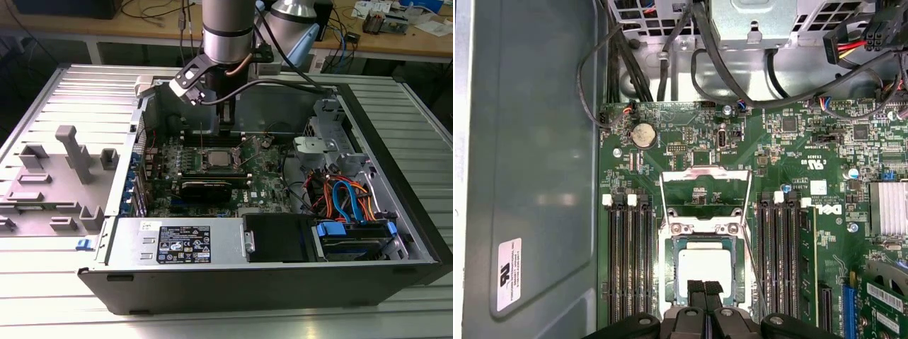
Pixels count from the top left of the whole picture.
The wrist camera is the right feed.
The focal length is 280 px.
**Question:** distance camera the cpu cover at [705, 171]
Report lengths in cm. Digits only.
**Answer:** 23.5

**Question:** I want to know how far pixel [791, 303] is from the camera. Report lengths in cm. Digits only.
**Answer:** 22.4

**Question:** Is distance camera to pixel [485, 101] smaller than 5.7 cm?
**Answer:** no

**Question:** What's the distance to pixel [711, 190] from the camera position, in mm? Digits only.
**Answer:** 235

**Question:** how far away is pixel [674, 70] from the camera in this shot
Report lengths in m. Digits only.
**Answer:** 0.258

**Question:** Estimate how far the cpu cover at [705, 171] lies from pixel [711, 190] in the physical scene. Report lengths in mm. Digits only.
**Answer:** 17

